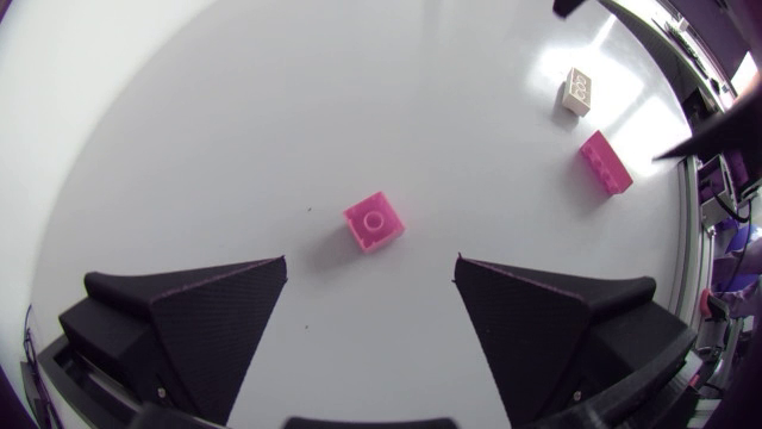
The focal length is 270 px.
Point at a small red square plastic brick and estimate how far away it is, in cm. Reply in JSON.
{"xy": [376, 227], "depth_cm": 18.1}
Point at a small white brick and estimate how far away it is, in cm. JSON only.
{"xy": [578, 88], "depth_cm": 21.9}
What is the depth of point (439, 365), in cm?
16.0
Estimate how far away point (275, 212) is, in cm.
20.9
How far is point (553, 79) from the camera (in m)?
0.25
